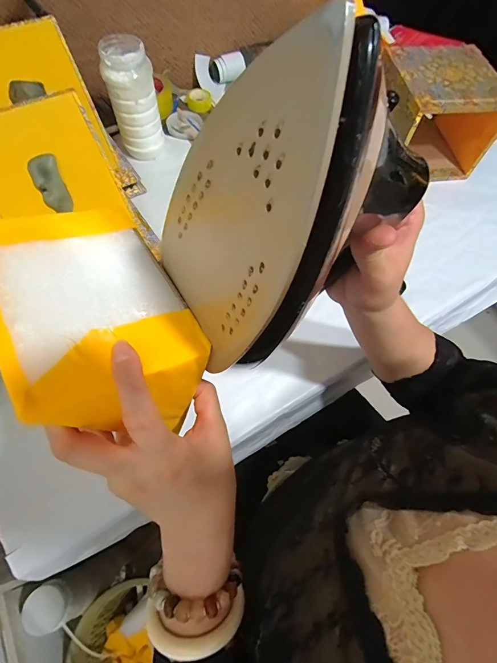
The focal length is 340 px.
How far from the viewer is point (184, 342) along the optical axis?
0.222 metres

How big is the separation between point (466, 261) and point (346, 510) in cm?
49.0

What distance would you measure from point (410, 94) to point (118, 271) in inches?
22.61

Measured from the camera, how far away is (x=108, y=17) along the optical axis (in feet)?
2.022

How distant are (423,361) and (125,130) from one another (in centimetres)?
61.3

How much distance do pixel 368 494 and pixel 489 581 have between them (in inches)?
4.30

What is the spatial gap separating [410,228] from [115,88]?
534 mm

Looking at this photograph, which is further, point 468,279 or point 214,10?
point 214,10

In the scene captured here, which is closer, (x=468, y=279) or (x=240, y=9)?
(x=468, y=279)

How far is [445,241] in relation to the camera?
592mm

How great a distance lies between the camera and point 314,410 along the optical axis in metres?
0.521

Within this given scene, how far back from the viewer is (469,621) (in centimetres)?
17.0

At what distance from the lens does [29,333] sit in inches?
7.56

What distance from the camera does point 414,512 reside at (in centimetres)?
24.0

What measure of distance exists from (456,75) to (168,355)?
27.48 inches

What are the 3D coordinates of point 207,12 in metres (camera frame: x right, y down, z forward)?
(-0.082, -0.640, 0.681)

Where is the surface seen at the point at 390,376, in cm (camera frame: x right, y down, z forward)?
(16.2, 5.1, 38.7)

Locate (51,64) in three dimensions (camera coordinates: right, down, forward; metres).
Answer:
(-0.284, -0.384, 0.487)

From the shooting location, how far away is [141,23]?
0.642 metres

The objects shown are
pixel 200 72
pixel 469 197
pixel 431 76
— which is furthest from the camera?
pixel 200 72

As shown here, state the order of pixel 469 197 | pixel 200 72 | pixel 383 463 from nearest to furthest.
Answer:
1. pixel 383 463
2. pixel 469 197
3. pixel 200 72

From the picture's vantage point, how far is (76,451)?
7.71 inches

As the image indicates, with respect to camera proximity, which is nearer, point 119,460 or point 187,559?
point 119,460
